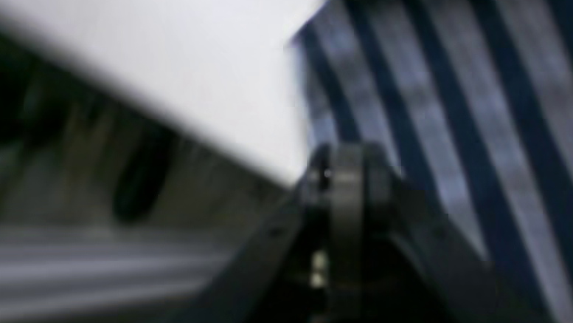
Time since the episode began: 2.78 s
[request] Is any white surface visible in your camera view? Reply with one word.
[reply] Yes
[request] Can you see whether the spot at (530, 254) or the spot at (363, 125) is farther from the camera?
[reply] the spot at (363, 125)
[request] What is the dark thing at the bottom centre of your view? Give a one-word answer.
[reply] Gripper
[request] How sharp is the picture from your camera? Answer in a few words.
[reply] Very blurry and out of focus
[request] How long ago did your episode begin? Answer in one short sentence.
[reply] The episode began 2.78 s ago.
